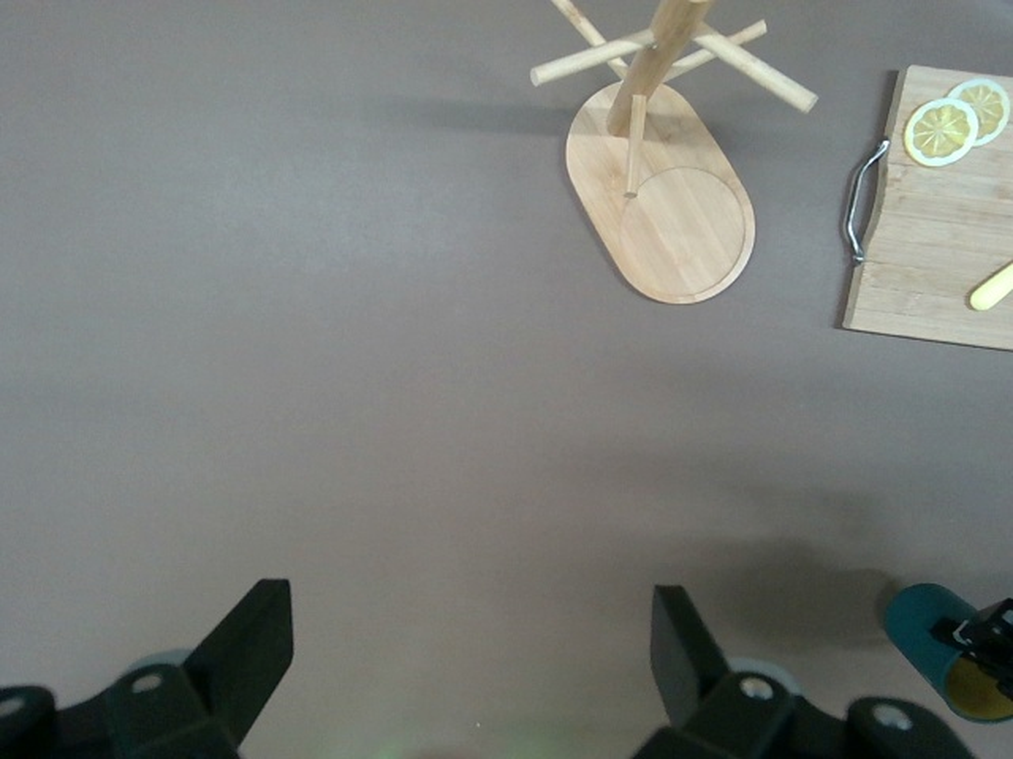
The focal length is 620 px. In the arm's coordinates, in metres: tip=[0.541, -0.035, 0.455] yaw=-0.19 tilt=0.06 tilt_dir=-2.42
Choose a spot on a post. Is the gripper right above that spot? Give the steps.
Post: pixel (662, 56)
Where the gripper would land: (517, 387)
Offset right in the picture ≈ 0.097 m
Offset up in the picture ≈ 0.231 m
Picture right, in the arm's axes = (cos(yaw), sin(yaw)) = (cos(-0.19), sin(-0.19)) = (0.982, -0.189)
Picture up, in the arm's axes = (-sin(yaw), cos(yaw)) = (0.189, 0.982)
Move = offset right × picture right + offset up × picture up = 0.097 × (0.982, -0.189) + 0.231 × (0.189, 0.982) = (0.139, 0.209) m
Target = tip + move = (0.541, -0.035) + (0.139, 0.209) = (0.680, 0.174) m
Length of the move = √(0.139² + 0.209²) = 0.251 m
Lined up (within 0.02 m)? 0.251 ≥ 0.02, so no
